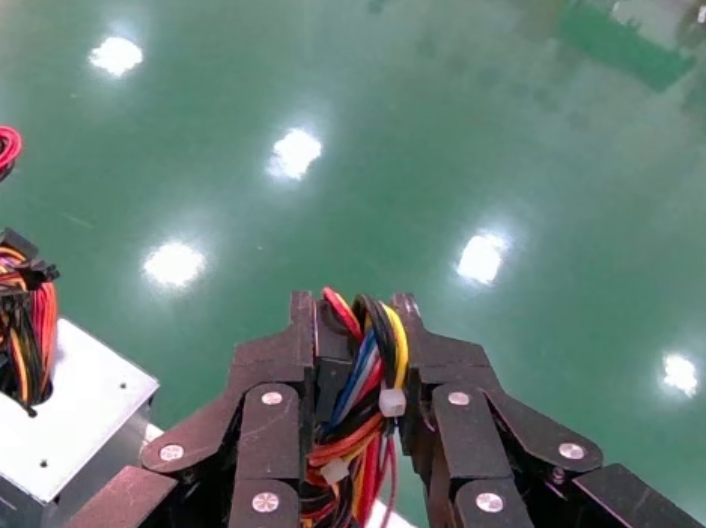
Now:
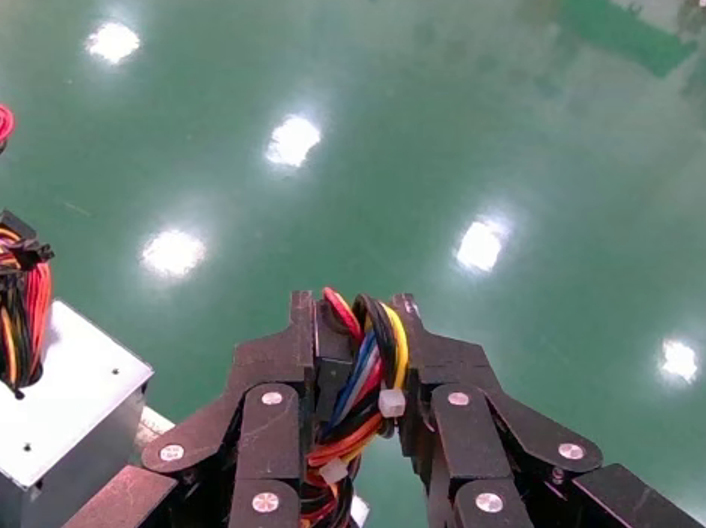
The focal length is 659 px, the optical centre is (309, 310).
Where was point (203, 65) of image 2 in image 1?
[206, 79]
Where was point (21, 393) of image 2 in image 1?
[34, 411]
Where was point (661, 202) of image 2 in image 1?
[661, 216]
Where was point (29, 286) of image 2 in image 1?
[35, 305]
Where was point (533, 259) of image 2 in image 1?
[533, 272]
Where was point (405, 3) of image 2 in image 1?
[406, 18]
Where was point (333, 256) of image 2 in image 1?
[334, 269]
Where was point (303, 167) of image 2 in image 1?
[304, 181]
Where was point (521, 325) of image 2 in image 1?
[522, 338]
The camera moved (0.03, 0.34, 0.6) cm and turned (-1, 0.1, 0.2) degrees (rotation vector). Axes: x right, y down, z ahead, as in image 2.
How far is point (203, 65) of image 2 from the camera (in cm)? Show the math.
In image 1: (206, 79)
Lens distortion: small
Corrected for the turn = (206, 79) rotated by (1, -0.1, -0.2) degrees = (203, 66)
Disparity in y = 66 - 65 = 1 px, too small to triangulate
Estimated depth: about 235.6 cm
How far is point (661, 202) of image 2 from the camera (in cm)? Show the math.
In image 1: (661, 216)
Lens distortion: small
Corrected for the turn = (661, 216) rotated by (1, -0.1, -0.2) degrees = (660, 203)
Disparity in x = 660 - 661 = -1 px, too small to triangulate
Estimated depth: about 293.7 cm
